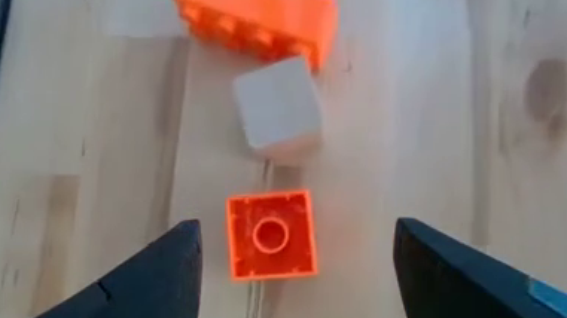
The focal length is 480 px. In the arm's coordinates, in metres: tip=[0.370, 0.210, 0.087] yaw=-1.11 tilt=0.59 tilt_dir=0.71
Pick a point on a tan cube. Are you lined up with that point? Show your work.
Tan cube: at (276, 112)
Going straight down, the gripper lands at: (317, 247)
Offset right in the picture ≈ -0.014 m
Offset up in the picture ≈ 0.050 m
Picture right, in the arm's axes = (cos(yaw), sin(yaw)) = (cos(-1.11), sin(-1.11)) = (0.445, -0.896)
Picture up, in the arm's axes = (-sin(yaw), cos(yaw)) = (0.896, 0.445)
Move = offset right * picture right + offset up * picture up = -0.014 * (0.445, -0.896) + 0.050 * (0.896, 0.445) = (0.039, 0.035) m
Goal = tip + move = (0.370, 0.210) + (0.039, 0.035) = (0.409, 0.245) m
Length of the move = sqrt(0.039^2 + 0.035^2) = 0.052 m
Lined up (within 0.02 m)? 0.052 >= 0.02, so no
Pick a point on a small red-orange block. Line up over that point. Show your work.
Small red-orange block: at (270, 235)
Going straight down, the gripper lands at: (317, 247)
Offset right in the picture ≈ -0.018 m
Offset up in the picture ≈ 0.004 m
Picture right, in the arm's axes = (cos(yaw), sin(yaw)) = (cos(-1.11), sin(-1.11)) = (0.445, -0.896)
Picture up, in the arm's axes = (-sin(yaw), cos(yaw)) = (0.896, 0.445)
Move = offset right * picture right + offset up * picture up = -0.018 * (0.445, -0.896) + 0.004 * (0.896, 0.445) = (-0.004, 0.018) m
Goal = tip + move = (0.370, 0.210) + (-0.004, 0.018) = (0.366, 0.228) m
Length of the move = sqrt((-0.004)^2 + 0.018^2) = 0.018 m
Lined up before moving (within 0.02 m)? 0.018 < 0.02, so yes
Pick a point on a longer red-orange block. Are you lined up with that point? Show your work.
Longer red-orange block: at (256, 11)
Going straight down, the gripper lands at: (317, 247)
Offset right in the picture ≈ -0.020 m
Offset up in the picture ≈ 0.089 m
Picture right, in the arm's axes = (cos(yaw), sin(yaw)) = (cos(-1.11), sin(-1.11)) = (0.445, -0.896)
Picture up, in the arm's axes = (-sin(yaw), cos(yaw)) = (0.896, 0.445)
Move = offset right * picture right + offset up * picture up = -0.020 * (0.445, -0.896) + 0.089 * (0.896, 0.445) = (0.071, 0.058) m
Goal = tip + move = (0.370, 0.210) + (0.071, 0.058) = (0.441, 0.268) m
Length of the move = sqrt(0.071^2 + 0.058^2) = 0.092 m
Lined up (within 0.02 m)? 0.092 >= 0.02, so no
